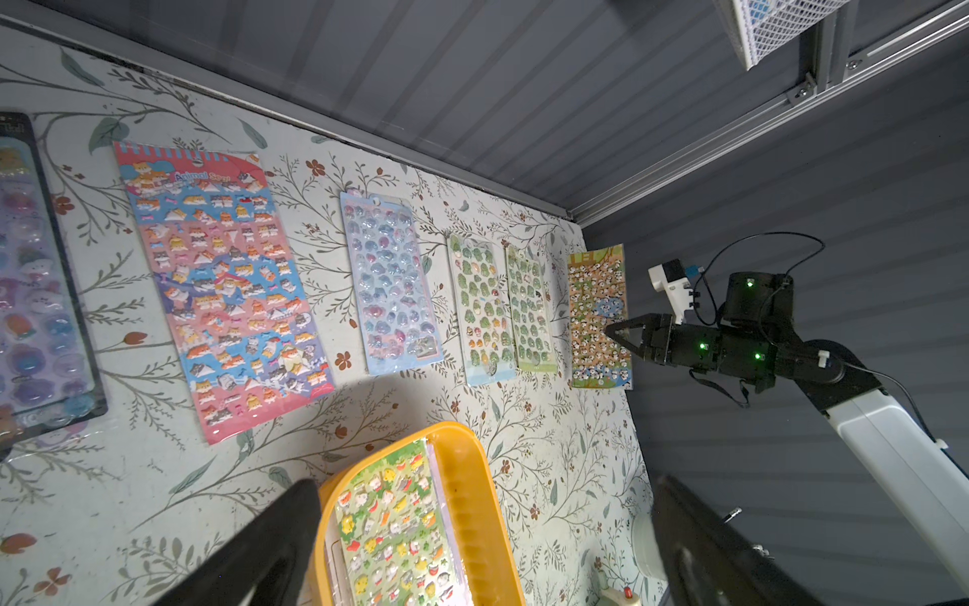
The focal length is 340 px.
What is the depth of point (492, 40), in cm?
36.6
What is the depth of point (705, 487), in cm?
66.3
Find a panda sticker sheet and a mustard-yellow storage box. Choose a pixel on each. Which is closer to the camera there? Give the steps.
Panda sticker sheet: at (598, 294), depth: about 56.5 cm
Mustard-yellow storage box: at (471, 497), depth: about 33.3 cm
Comparison: 33.3 < 56.5
Answer: mustard-yellow storage box
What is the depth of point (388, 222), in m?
0.405
